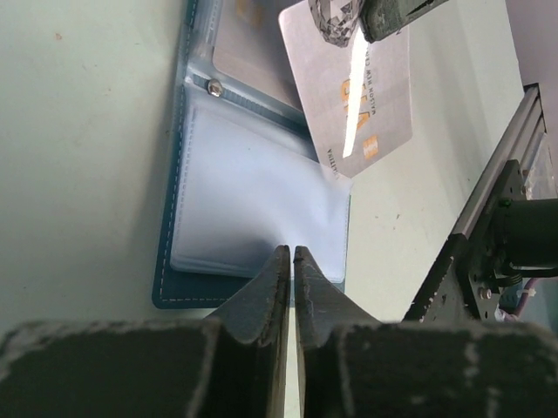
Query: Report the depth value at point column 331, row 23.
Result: approx. 13.5 centimetres
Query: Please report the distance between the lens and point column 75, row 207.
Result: approx. 11.0 centimetres
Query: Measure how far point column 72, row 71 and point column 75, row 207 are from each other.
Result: approx. 4.0 centimetres
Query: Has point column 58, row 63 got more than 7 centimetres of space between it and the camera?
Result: yes
